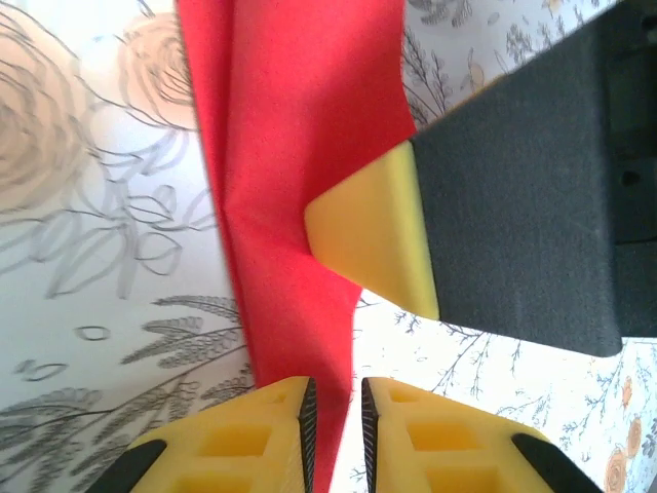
(1) For this photo, is the paper located at <299, 123> or pixel <92, 190> closer to the camera?
Options: the paper located at <299, 123> | pixel <92, 190>
Solution: pixel <92, 190>
(2) Pixel <240, 419> or pixel <339, 162>, which one's closer?
Options: pixel <240, 419> | pixel <339, 162>
Solution: pixel <240, 419>
(3) Determine whether pixel <421, 150> is positioned farther from the camera than pixel <615, 467>.
Options: Yes | No
Solution: No
(4) Is the separation between pixel <90, 112> and the camera under 5.7 inches?
Options: No | Yes
Solution: Yes
(5) In this image, is pixel <605, 334> over 2.1 inches away from the camera?
Options: Yes | No
Solution: Yes
(6) Estimate the real-world distance between pixel <421, 150> and the paper located at <299, 123>.
Options: 3.7 inches | 7.8 inches | 1.8 inches
Solution: 1.8 inches
